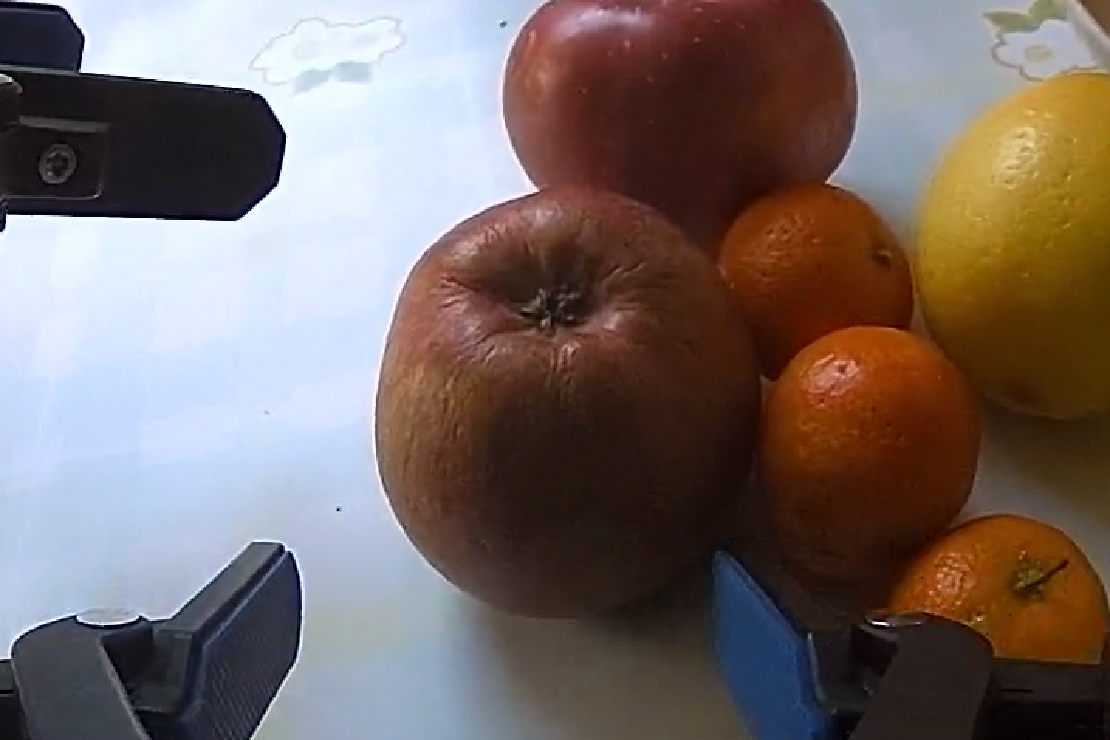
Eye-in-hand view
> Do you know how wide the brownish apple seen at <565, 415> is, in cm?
Around 6 cm, I'd say.
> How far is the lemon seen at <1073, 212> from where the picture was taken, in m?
I'd estimate 0.16 m.
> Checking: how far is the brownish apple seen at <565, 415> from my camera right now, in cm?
It's about 15 cm away.
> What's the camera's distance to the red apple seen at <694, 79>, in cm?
I'd say 20 cm.
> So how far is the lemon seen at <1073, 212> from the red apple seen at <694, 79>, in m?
Looks like 0.07 m.
